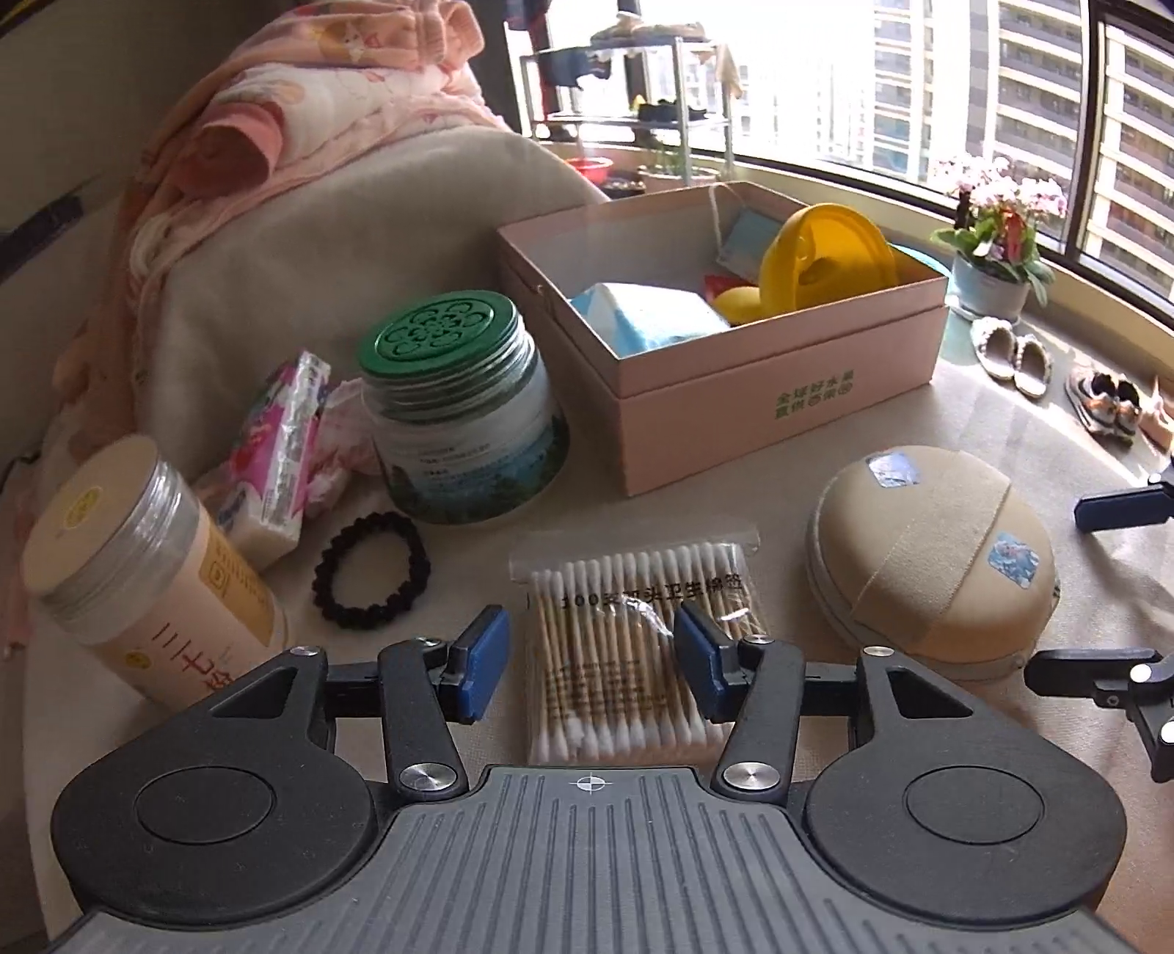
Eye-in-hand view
If motion from the round beige pouch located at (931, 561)'s position to the green-lidded jar's position continued one more equal step, would it end up to the left or right of the green-lidded jar?
left
Pulled directly away from the camera, would the round beige pouch lead the way ahead of the colourful Kleenex tissue pack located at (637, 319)?
no
To turn away from the round beige pouch, should the wrist camera pan left or right?
left
To stretch a string straight from the camera to one object, which needs the longer string, the round beige pouch or the colourful Kleenex tissue pack?
the colourful Kleenex tissue pack
In a top-to-bottom list of what's in the photo, would the colourful Kleenex tissue pack be placed ahead of the round beige pouch?
yes
If the image is read out row by row starting from the top, is the colourful Kleenex tissue pack reached before the round beige pouch?
yes
